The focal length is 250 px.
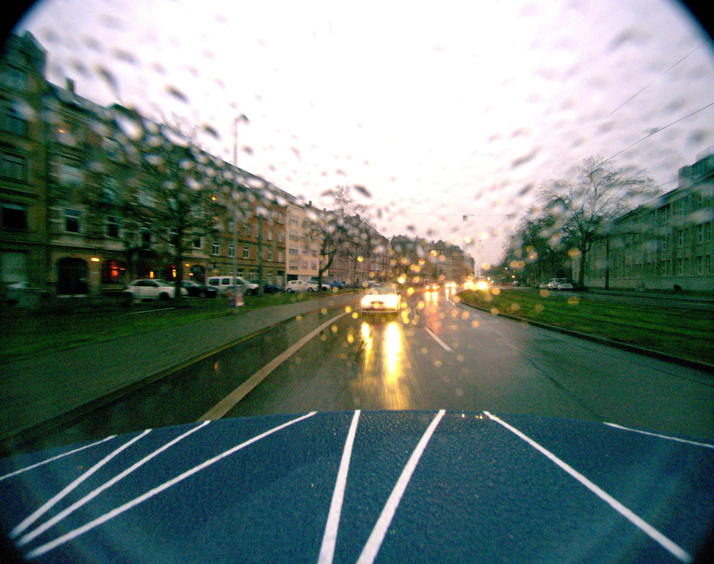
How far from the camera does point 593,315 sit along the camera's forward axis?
417 inches

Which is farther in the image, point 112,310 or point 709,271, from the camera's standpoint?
point 709,271

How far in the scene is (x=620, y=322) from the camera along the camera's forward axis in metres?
8.94

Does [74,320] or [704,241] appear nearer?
[74,320]

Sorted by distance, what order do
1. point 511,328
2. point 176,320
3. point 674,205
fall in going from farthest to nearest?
point 674,205
point 176,320
point 511,328

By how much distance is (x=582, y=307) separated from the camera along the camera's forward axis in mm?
13307

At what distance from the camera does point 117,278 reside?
27808 mm

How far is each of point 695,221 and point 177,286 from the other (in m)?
50.9

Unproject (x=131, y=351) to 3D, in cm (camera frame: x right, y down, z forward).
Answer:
(-526, 155, 581)

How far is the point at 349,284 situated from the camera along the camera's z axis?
5675 cm

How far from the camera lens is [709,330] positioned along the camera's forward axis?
731cm

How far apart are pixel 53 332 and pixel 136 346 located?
13.0 ft

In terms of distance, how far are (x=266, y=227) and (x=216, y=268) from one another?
10.6 m

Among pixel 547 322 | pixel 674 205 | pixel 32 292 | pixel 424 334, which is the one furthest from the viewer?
pixel 674 205

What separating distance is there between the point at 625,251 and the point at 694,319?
47.8 metres

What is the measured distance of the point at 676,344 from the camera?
591 centimetres

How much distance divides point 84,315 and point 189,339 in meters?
7.21

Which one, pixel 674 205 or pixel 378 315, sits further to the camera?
pixel 674 205

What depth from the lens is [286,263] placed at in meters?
44.1

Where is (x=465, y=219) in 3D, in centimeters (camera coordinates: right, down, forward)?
(722, -439, 1688)

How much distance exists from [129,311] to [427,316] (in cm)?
1389

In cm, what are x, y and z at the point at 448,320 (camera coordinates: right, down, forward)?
(377, 151, 1053)

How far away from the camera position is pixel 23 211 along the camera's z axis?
1897 cm
